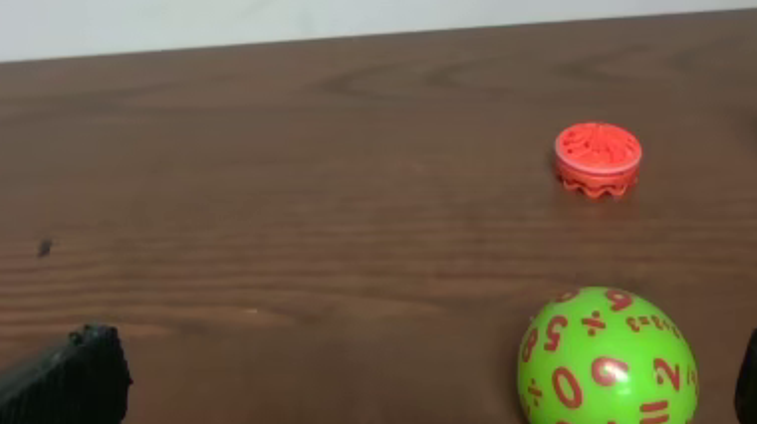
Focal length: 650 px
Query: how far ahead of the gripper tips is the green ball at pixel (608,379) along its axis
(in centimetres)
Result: ~8.5 centimetres
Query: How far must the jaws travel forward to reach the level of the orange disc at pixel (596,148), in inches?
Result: ~10.9 inches
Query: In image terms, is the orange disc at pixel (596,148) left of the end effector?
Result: no
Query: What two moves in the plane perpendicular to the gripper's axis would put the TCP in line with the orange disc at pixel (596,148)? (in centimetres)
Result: right 10.5 centimetres; down 10.9 centimetres
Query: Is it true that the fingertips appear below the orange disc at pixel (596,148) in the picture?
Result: yes
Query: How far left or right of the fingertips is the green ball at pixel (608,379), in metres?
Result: right 0.062 metres
